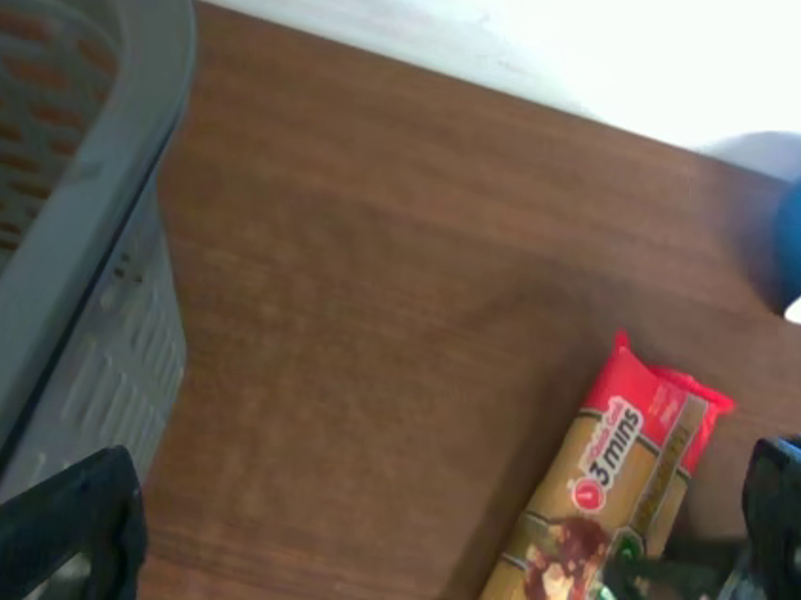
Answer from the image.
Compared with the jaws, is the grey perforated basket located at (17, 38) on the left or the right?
Left for the grey perforated basket located at (17, 38).

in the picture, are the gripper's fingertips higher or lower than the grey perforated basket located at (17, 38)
In the picture, the gripper's fingertips appear lower than the grey perforated basket located at (17, 38).

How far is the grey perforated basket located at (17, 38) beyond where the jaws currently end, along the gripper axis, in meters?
Around 0.171 m to go.

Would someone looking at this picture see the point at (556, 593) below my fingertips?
Yes.

